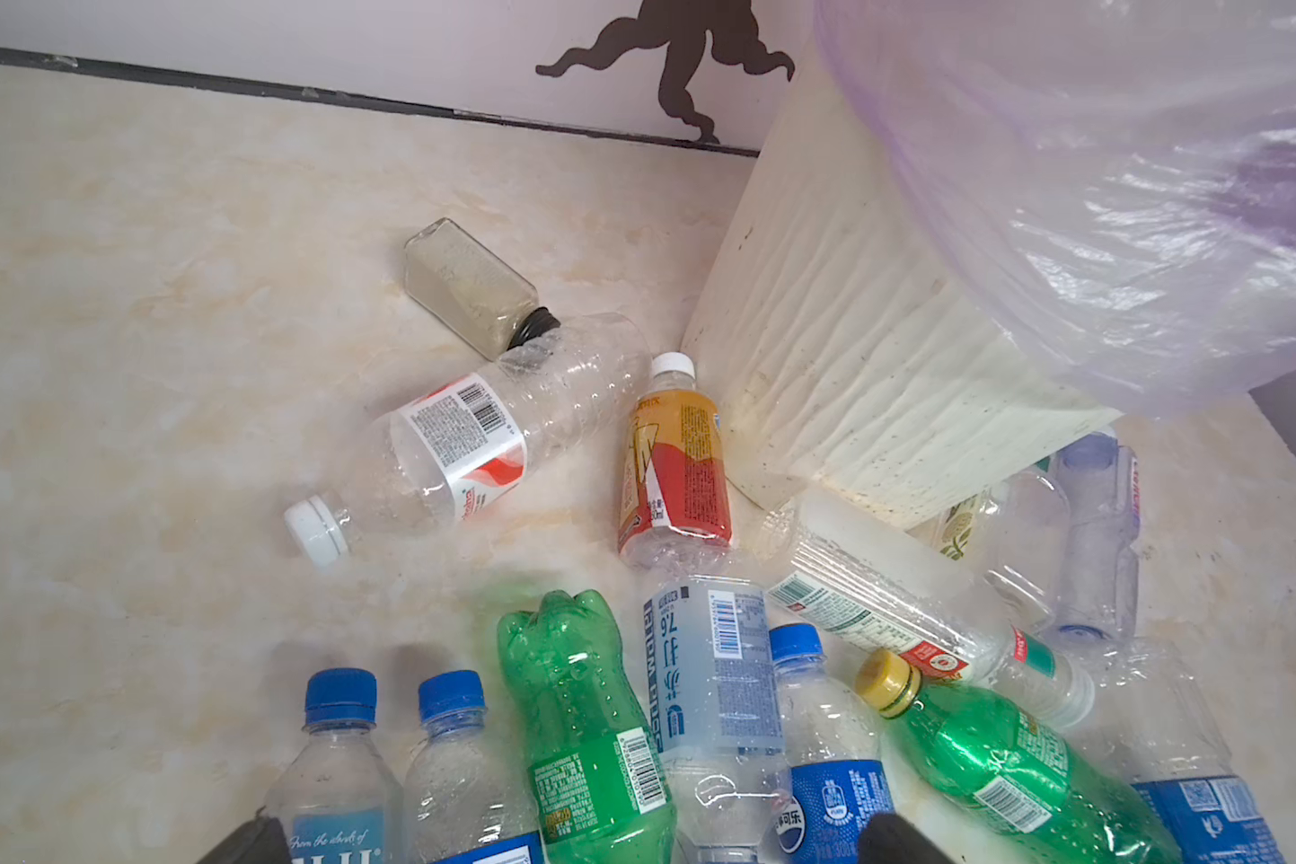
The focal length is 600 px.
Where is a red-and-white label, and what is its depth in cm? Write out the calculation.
Position in the image: (470, 434)
Edges: (442, 389), (500, 496)
Size in the image = √((500 − 442)² + (496 − 389)²) = 122 px
Actual size ≈ 6.1 cm
Distance from the camera = focal length × actual size / size in the image = 600 × 6.1 / 122 = 30.0 cm
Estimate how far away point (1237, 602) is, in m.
0.471
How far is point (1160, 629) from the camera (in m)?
0.440
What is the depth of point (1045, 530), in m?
0.389
